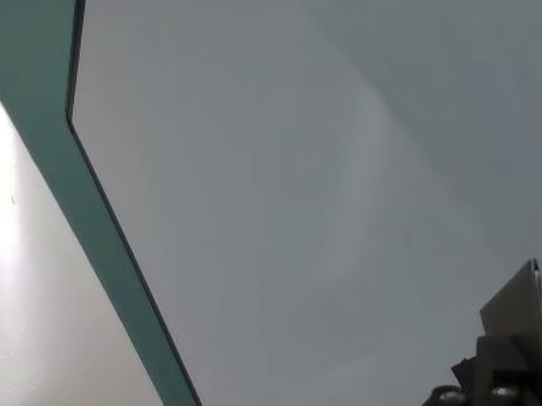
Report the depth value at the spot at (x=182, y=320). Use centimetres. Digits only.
84.0
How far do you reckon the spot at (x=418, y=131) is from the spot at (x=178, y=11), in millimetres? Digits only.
284
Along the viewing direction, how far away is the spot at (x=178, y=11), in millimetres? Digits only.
616
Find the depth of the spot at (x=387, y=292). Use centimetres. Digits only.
45.9
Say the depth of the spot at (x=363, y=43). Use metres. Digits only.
0.414
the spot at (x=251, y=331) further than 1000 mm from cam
No
